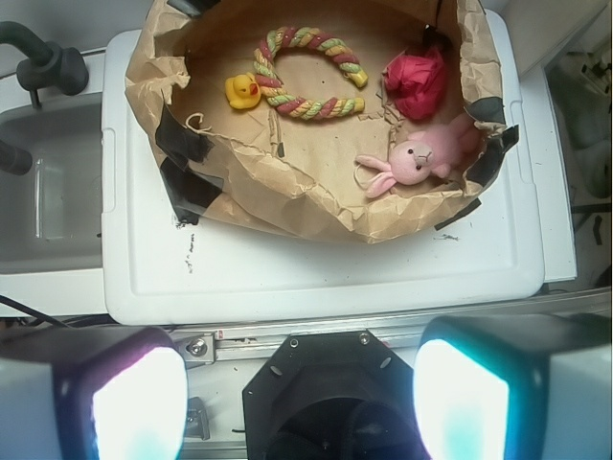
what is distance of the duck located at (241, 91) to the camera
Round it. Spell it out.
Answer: Eleven inches.
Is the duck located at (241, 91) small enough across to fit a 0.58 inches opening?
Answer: No.
